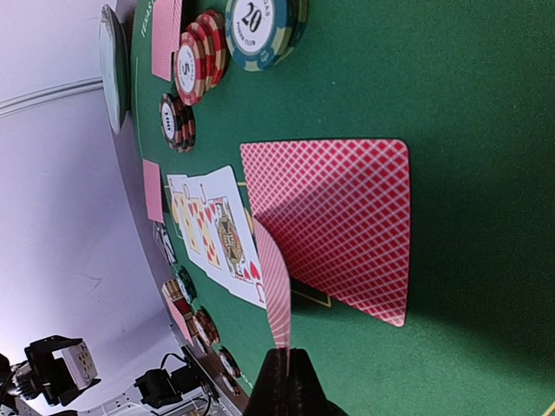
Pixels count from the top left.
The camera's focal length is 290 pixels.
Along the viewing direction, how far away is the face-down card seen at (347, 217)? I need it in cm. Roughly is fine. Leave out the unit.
10
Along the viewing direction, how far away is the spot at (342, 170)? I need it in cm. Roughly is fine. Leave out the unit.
9
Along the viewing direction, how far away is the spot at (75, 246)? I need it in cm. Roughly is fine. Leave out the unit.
64
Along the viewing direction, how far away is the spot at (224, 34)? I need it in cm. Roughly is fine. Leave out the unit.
12
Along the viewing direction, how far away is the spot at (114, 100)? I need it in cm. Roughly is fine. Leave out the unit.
40
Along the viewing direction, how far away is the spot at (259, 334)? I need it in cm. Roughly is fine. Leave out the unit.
20
